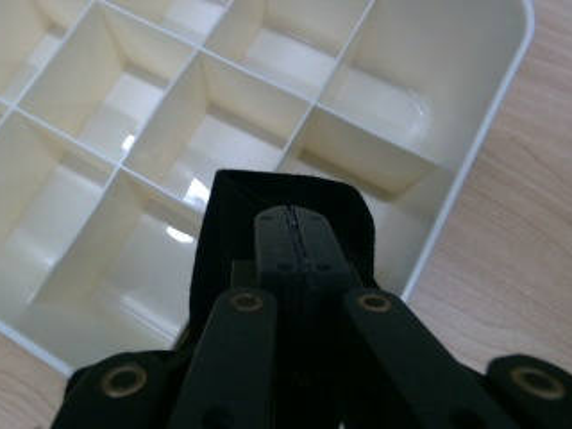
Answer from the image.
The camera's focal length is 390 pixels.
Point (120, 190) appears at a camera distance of 6.4 inches.
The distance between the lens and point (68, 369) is 4.3 inches.
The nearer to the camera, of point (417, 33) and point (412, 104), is point (417, 33).
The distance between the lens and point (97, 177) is 7.9 inches.
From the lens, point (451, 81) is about 7.8 inches away.
